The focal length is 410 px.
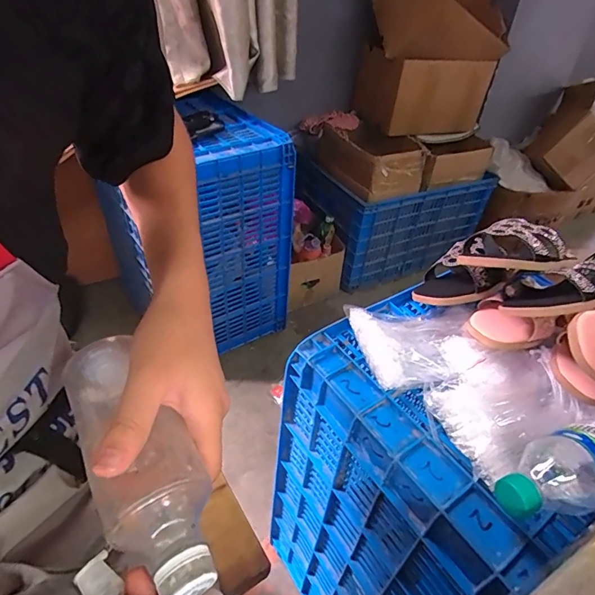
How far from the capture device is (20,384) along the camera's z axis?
0.928 feet

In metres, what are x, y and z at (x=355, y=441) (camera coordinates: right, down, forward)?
(0.065, 0.162, 0.466)

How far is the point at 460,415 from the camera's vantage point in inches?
16.50

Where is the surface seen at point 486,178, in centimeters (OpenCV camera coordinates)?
(79.5, -50.0, 174.0)

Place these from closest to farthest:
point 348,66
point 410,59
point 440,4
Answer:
point 440,4 → point 410,59 → point 348,66

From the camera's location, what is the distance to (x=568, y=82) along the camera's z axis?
1871mm

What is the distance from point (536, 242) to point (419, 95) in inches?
48.03

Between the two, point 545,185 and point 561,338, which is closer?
point 561,338

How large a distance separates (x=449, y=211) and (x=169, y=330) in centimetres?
165.8

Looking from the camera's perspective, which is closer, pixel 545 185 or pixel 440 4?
pixel 440 4

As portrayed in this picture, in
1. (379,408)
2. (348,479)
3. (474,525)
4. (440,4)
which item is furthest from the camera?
(440,4)

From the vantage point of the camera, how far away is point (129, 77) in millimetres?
246

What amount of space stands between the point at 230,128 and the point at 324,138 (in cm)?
58.2

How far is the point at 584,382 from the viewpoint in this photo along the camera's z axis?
1.446ft

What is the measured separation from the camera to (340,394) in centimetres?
47.1

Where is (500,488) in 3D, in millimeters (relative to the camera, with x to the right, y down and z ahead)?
(168, 158, 343)

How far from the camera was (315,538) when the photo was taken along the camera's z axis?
0.680 meters

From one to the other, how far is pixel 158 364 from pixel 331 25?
6.069 ft

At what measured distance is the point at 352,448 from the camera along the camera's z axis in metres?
0.470

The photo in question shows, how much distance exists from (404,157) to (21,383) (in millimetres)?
1404

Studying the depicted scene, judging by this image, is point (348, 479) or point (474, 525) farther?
point (348, 479)

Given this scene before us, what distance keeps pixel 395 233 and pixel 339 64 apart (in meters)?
0.731

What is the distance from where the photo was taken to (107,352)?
1.023ft
